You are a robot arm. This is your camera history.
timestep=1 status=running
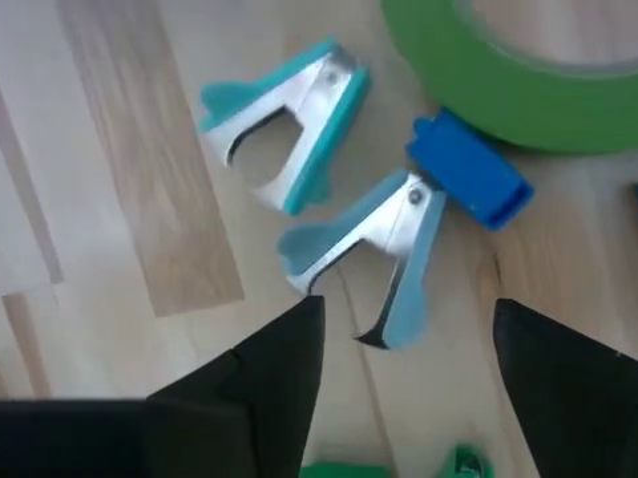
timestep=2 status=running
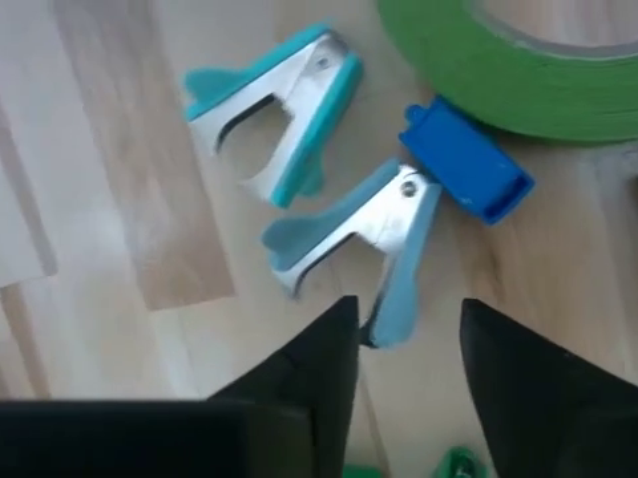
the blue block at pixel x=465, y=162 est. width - 17 mm
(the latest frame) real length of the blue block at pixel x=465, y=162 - 40 mm
